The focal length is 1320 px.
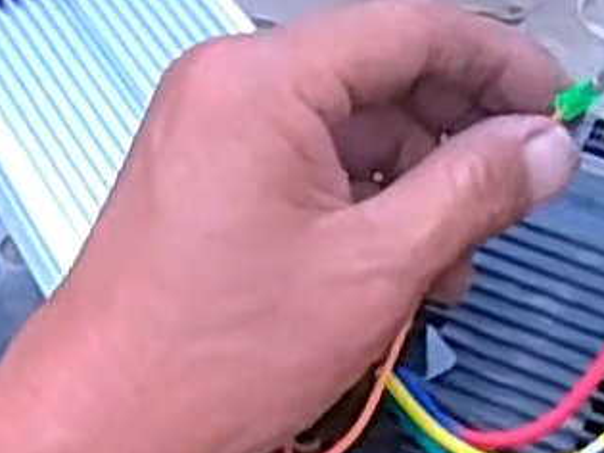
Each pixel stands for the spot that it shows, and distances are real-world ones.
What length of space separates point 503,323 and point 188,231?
0.147 meters

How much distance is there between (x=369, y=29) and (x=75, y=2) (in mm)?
167

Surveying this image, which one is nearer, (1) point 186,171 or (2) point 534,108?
(1) point 186,171

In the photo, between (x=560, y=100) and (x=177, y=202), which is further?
(x=560, y=100)

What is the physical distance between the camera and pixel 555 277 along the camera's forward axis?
0.392 m

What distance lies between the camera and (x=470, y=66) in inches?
11.80

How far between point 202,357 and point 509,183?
3.12 inches

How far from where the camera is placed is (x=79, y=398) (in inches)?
10.79

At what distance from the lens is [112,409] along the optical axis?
0.271m

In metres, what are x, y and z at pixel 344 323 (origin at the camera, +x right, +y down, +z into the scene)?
(0.009, 0.020, 0.274)

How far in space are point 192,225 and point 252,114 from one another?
0.026m

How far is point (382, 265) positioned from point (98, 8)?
189 millimetres

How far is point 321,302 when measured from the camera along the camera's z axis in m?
0.272

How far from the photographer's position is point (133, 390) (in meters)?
0.270

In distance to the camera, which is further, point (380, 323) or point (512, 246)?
point (512, 246)

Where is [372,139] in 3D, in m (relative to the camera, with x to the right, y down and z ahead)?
(0.017, -0.021, 0.323)

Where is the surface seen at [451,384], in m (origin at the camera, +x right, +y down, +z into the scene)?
(0.043, 0.046, 0.387)

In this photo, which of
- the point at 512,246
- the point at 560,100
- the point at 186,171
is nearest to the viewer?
the point at 186,171

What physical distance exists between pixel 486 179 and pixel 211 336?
7.0 centimetres

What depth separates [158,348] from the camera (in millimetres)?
270

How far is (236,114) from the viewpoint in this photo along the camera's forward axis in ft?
0.892

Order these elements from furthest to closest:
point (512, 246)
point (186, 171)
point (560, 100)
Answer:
point (512, 246)
point (560, 100)
point (186, 171)

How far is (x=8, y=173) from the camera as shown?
0.414 m
